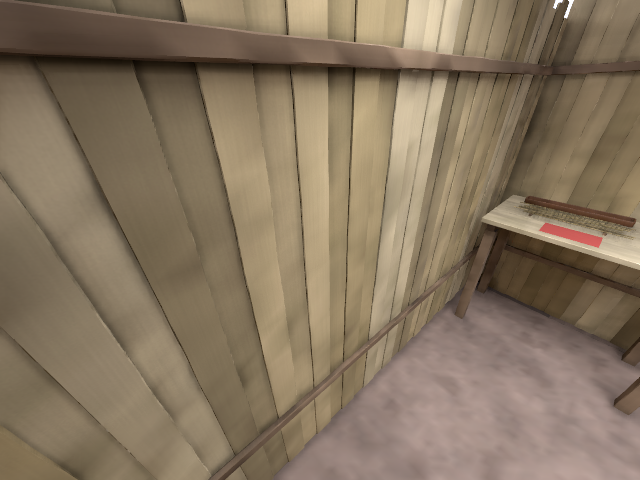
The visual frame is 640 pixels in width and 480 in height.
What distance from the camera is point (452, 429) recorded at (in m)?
1.217

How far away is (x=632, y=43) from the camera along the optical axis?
45.61 inches

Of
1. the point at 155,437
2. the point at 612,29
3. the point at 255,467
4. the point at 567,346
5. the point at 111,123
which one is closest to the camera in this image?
the point at 111,123

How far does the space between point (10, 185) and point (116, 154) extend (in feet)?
0.369

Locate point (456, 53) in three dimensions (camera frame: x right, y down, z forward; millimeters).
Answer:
(425, -580, 770)

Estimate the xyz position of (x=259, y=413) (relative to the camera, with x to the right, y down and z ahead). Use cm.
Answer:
(-20.1, 57.8, 82.4)

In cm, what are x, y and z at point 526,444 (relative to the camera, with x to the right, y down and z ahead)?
(96.6, 95.6, 115.7)

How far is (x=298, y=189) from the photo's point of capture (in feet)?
1.882

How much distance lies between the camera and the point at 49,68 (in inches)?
10.89

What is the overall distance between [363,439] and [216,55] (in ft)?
5.004

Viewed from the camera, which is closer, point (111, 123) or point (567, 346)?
point (111, 123)

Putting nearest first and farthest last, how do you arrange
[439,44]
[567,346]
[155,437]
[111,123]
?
1. [111,123]
2. [155,437]
3. [439,44]
4. [567,346]

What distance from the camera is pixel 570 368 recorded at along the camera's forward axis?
146.0 cm

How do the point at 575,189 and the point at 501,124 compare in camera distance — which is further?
the point at 575,189

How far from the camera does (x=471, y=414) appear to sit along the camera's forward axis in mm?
1270

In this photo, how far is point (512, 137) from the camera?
142.4 cm

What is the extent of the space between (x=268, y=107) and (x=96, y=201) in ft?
1.019

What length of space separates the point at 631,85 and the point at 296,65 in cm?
177.3

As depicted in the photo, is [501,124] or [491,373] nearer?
[501,124]

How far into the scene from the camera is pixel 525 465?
3.589 feet

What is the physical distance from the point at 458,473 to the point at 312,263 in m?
1.198

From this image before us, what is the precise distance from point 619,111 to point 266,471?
2365 mm

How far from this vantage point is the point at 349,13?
49.0cm
